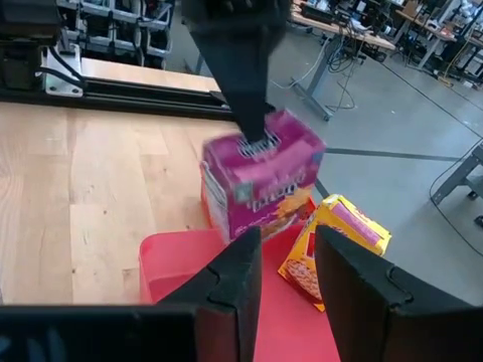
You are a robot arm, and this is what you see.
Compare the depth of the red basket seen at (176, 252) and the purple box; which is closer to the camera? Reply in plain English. It's the purple box.
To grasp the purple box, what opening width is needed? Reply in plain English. The purple box: about 8.7 centimetres.
